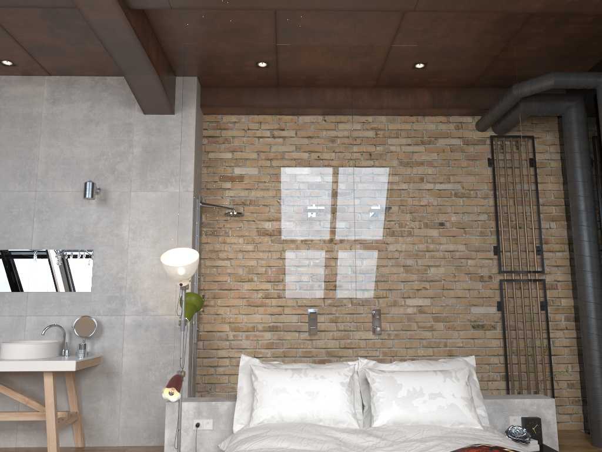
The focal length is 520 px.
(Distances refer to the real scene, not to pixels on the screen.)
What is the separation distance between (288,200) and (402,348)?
1459 mm

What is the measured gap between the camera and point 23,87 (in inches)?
195

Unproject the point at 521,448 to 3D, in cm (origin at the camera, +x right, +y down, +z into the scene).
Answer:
(126, 127, 298)

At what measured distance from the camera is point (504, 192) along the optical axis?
4258 millimetres

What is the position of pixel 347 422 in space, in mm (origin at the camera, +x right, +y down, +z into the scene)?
(295, 1254, 3336)

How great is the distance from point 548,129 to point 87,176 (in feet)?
15.3

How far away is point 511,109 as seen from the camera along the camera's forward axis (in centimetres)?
438

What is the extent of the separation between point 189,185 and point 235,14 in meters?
1.36

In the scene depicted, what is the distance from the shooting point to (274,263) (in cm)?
412

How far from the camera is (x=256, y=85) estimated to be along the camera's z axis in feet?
14.3

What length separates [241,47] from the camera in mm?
4404

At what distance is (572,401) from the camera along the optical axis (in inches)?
198

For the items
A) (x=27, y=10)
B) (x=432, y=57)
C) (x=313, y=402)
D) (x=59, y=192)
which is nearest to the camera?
(x=313, y=402)

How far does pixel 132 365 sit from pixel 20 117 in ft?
8.37

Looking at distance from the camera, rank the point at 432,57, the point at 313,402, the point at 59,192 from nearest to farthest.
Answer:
the point at 313,402 → the point at 432,57 → the point at 59,192

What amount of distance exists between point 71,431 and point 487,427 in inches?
134

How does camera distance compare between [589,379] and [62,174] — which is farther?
[62,174]

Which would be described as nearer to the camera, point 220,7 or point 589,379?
point 220,7

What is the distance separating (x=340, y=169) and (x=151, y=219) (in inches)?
71.8

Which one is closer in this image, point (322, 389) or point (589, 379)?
point (322, 389)

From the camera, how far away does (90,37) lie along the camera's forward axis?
4287 millimetres

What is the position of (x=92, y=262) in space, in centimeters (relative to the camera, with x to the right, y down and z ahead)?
(-188, 33, 471)

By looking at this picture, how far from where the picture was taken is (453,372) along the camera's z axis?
3.55 meters
